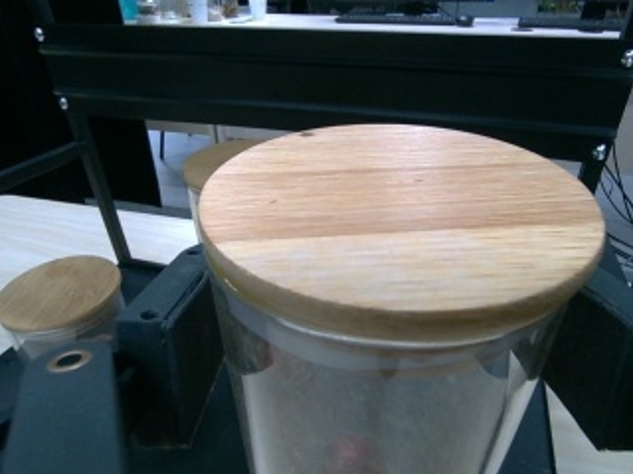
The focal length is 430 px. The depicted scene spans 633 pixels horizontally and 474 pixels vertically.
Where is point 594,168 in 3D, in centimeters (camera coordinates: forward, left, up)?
(24.5, -16.3, 4.0)

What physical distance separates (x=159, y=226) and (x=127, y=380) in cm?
49.2

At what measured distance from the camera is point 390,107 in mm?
269

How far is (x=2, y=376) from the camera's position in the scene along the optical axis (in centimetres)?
31.9

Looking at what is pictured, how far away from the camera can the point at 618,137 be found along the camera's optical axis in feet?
4.407

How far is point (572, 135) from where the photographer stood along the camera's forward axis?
238 mm

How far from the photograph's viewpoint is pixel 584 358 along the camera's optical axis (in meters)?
0.073

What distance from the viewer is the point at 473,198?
0.221 feet

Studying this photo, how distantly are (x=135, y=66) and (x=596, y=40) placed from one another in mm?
292

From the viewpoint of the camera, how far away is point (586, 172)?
24.8 cm

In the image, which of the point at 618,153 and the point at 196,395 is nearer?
the point at 196,395

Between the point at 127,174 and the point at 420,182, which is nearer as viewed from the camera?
the point at 420,182

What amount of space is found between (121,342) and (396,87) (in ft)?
0.773

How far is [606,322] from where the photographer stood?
6.7 cm

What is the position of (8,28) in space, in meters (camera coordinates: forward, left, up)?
(1.255, 0.877, 0.596)

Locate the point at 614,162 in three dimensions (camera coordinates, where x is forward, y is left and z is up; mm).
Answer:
(1382, -991, 247)

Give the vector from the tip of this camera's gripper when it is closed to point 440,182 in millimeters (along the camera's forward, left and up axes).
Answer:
(-40, -8, 16)

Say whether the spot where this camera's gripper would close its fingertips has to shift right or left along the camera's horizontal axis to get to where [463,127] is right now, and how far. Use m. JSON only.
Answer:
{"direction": "right", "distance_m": 0.077}

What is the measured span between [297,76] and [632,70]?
188 millimetres

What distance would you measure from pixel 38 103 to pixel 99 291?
1.401 meters

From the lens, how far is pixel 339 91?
275 mm

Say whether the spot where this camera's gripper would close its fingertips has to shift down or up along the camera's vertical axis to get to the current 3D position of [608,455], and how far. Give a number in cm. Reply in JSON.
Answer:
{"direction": "down", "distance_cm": 13.1}

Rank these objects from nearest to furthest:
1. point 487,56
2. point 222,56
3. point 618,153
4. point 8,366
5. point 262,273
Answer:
point 262,273, point 487,56, point 222,56, point 8,366, point 618,153

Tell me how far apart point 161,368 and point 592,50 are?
0.252 m

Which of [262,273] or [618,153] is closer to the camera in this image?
[262,273]

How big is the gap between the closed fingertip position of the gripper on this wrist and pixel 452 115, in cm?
18.1

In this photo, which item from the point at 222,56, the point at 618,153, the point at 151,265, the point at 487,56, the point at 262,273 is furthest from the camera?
the point at 618,153
